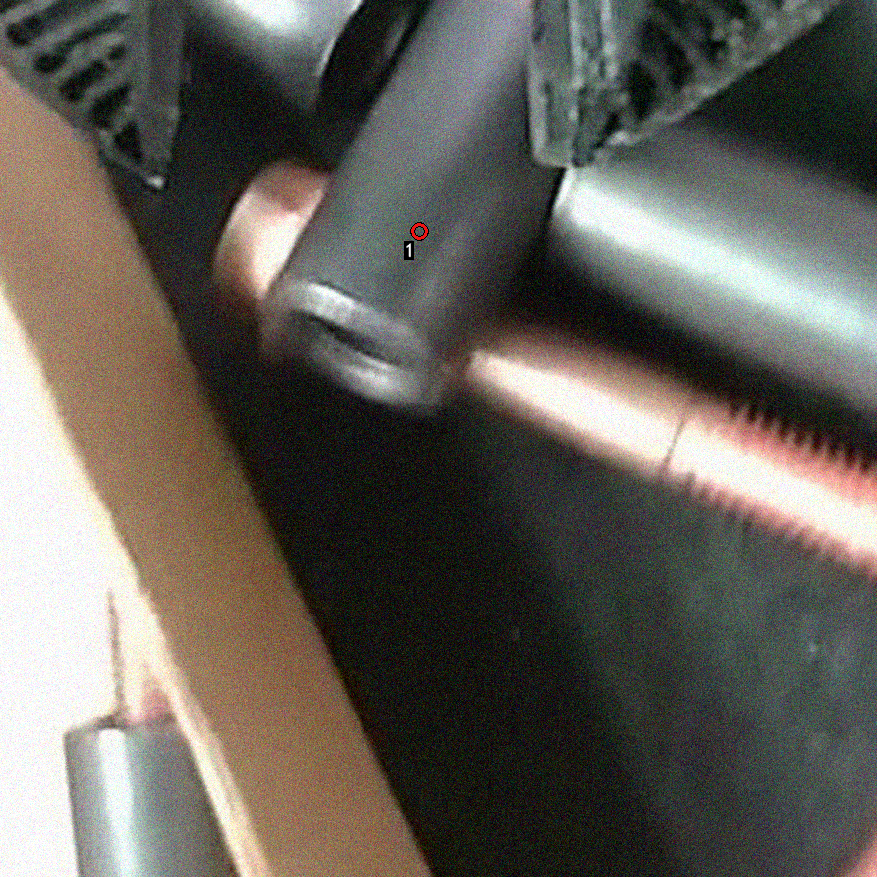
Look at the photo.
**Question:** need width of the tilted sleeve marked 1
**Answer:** For the tilted sleeve marked 1, the width is 1.7 centimeters.

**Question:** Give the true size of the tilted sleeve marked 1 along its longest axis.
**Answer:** Physically, the tilted sleeve marked 1 is about 3.3 centimeters in length.

